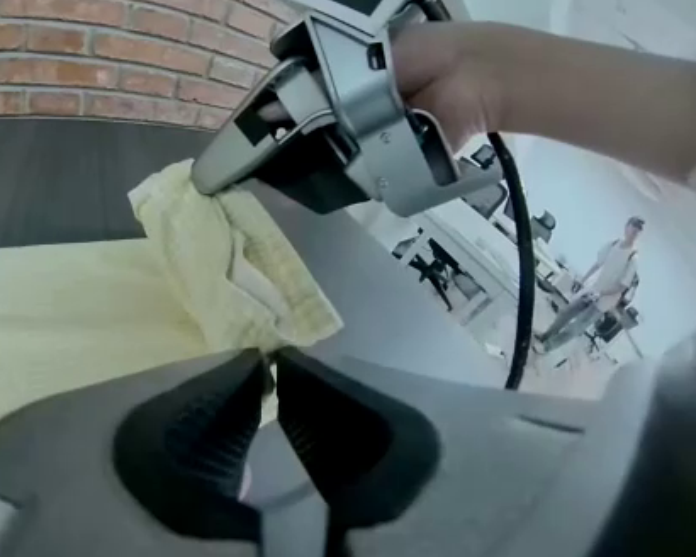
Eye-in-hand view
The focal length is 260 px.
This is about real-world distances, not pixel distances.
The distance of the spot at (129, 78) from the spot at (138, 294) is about 44.5 centimetres.
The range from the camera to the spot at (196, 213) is 13.3 centimetres.
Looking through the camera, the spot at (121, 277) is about 16.7 centimetres away.
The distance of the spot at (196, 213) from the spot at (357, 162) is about 10.1 centimetres.
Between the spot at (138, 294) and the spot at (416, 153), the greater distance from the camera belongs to the spot at (138, 294).
